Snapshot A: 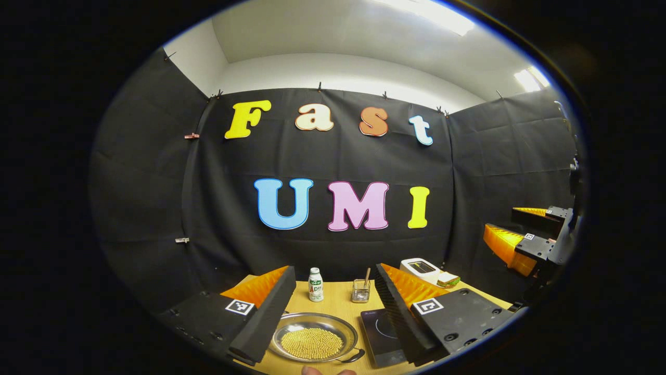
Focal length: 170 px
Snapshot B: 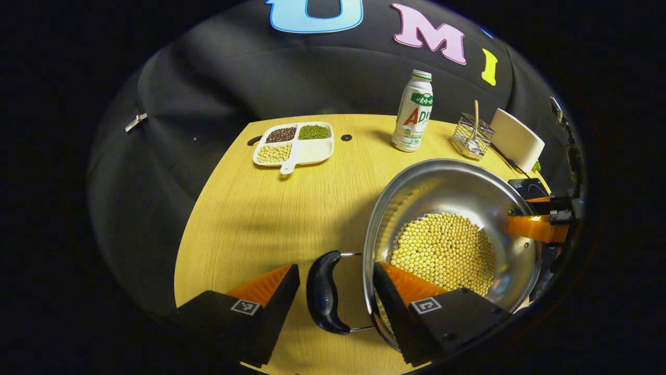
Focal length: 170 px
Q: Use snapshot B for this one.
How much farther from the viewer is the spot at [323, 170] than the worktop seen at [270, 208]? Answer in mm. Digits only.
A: 57
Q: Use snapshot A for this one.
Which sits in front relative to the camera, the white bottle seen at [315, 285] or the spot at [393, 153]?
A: white bottle seen at [315, 285]
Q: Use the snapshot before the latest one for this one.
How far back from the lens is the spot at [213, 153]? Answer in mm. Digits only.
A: 856
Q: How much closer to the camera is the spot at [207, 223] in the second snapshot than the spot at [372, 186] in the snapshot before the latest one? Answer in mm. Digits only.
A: 731
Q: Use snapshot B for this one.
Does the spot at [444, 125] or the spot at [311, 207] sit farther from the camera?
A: spot at [444, 125]
